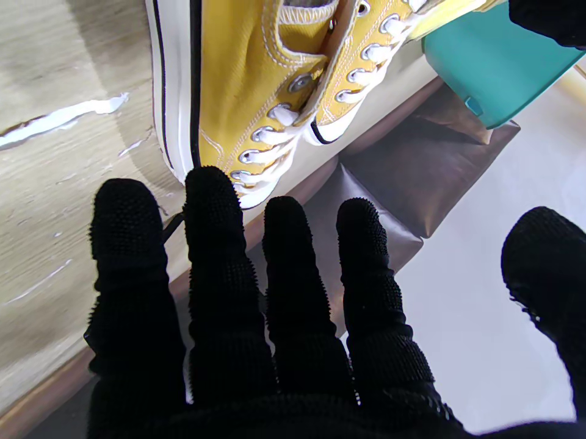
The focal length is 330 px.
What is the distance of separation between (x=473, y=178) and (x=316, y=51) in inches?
22.57

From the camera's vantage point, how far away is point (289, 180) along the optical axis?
488 mm

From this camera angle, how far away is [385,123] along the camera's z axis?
2.028 feet

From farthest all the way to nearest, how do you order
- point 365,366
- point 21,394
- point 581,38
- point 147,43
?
point 21,394
point 581,38
point 147,43
point 365,366

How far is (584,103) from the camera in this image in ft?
2.292

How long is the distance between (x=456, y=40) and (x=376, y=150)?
0.815 feet

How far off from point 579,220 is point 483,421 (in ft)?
1.327

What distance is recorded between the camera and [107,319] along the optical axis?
0.277 ft

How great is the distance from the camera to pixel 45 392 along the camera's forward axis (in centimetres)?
39.2

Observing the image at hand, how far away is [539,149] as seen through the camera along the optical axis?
0.647 meters

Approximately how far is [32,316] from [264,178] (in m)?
0.209

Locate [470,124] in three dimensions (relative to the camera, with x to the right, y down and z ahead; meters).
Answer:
(0.347, -0.186, 0.648)

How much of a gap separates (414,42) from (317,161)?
204 mm

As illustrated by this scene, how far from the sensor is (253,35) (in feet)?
0.337

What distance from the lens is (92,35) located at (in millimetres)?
118

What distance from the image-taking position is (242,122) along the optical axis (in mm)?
144

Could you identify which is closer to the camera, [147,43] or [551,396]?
[147,43]

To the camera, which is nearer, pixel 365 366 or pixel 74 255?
pixel 365 366

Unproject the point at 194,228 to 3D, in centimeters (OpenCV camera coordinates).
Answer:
(-3.0, 0.3, 10.0)

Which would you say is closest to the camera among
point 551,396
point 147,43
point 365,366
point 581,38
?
point 365,366

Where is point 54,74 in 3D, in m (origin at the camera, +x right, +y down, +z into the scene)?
(-0.086, -0.053, 0.119)

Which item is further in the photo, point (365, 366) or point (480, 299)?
point (480, 299)

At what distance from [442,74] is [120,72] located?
0.417 metres
